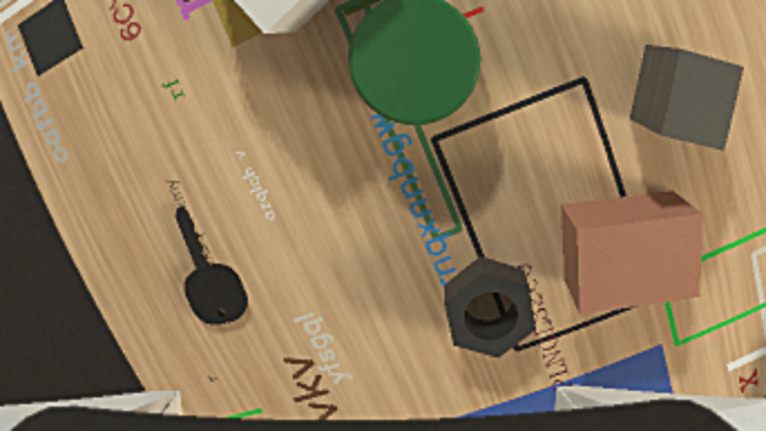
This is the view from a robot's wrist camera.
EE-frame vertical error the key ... Up 0.009 m
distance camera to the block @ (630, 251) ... 0.198 m
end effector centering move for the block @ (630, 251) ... Right 0.090 m and up 0.030 m
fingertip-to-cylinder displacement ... Right 0.015 m, up 0.093 m and forward 0.054 m
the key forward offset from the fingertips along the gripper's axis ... 0.105 m
